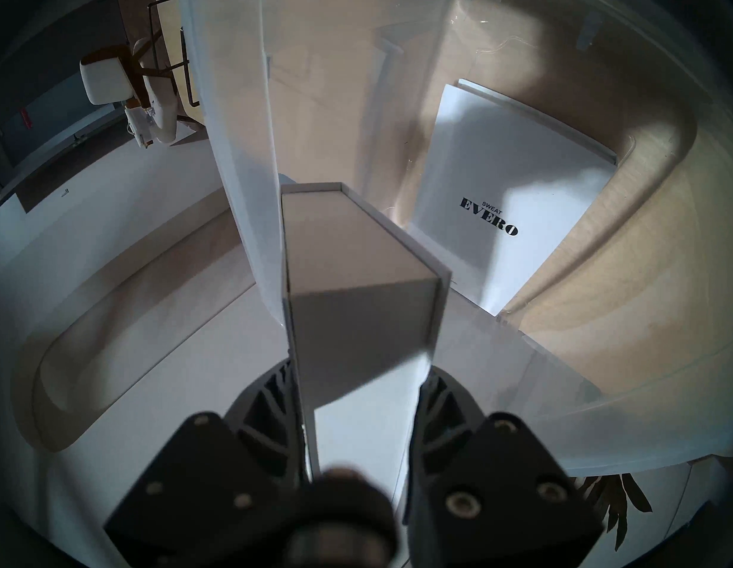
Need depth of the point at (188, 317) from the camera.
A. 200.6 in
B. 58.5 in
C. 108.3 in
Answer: B
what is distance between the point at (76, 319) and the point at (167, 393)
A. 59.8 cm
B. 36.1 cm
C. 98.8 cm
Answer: C
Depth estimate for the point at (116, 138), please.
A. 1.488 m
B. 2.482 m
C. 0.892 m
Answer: B
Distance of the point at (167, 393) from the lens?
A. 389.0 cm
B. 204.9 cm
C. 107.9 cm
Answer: C
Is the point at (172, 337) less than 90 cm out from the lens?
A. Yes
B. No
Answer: B
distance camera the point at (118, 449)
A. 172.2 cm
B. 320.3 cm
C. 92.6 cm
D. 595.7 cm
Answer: C
